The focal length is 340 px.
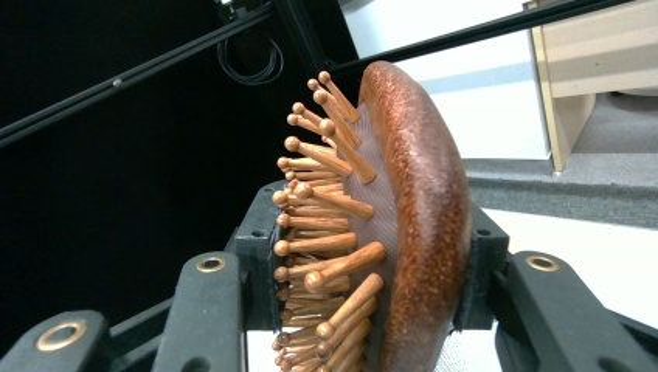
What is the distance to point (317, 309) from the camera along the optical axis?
0.09 meters

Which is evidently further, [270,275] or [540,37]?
[540,37]

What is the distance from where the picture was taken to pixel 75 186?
3.382ft

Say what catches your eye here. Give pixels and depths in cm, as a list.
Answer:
- brush (404, 225): 7.1 cm

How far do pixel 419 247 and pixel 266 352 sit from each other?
405mm

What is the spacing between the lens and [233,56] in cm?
134.6

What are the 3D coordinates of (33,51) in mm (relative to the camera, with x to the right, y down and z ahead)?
(-831, -378, 945)

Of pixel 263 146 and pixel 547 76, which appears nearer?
pixel 547 76

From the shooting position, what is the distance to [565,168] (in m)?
1.36

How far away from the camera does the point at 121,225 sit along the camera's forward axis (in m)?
1.13

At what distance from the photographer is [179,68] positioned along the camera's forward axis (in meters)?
1.21

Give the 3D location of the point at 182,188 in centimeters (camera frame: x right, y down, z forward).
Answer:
(-54.1, 1.0, 125.0)

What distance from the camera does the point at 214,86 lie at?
51.31 inches

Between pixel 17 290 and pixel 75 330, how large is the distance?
4.217ft

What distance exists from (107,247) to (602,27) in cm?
169.8

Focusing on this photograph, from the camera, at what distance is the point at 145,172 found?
3.804 ft

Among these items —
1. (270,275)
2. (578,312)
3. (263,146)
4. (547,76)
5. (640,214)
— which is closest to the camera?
(578,312)

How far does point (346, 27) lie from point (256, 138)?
1.877ft
